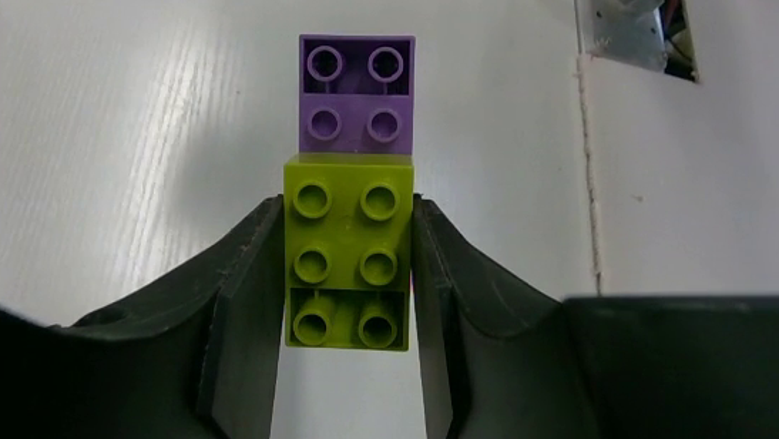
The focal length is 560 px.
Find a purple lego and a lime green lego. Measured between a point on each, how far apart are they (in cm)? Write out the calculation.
Purple lego: pixel (358, 79), depth ≈ 15.5 cm
Lime green lego: pixel (348, 203), depth ≈ 13.6 cm
Difference in the image plane ≈ 3.2 cm
Depth difference = 15.5 - 13.6 = 1.9 cm
Straight-line distance = sqrt(difference in the image plane^2 + depth difference^2) = sqrt(3.2^2 + 1.9^2) = 3.7 cm
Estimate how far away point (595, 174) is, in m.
0.431
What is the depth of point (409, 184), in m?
0.135
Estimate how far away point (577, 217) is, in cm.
41.5
